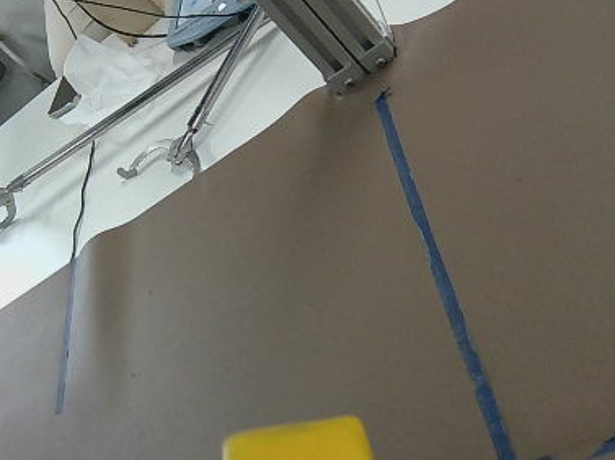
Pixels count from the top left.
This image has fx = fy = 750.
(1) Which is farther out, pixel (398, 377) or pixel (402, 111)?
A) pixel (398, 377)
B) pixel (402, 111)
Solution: B) pixel (402, 111)
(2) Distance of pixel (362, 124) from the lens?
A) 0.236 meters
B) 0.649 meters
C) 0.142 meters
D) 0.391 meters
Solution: B) 0.649 meters
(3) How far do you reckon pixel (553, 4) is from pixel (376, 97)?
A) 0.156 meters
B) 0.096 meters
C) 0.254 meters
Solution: A) 0.156 meters
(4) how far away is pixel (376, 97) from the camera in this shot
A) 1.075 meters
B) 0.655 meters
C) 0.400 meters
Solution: B) 0.655 meters
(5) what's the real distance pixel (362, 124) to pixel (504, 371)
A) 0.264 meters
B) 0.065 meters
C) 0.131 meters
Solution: A) 0.264 meters
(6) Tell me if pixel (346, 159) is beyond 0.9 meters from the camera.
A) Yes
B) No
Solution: B) No
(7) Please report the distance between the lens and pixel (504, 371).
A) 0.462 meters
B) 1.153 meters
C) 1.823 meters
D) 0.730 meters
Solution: A) 0.462 meters
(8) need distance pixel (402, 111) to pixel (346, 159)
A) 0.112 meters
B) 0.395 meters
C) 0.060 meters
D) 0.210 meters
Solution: C) 0.060 meters
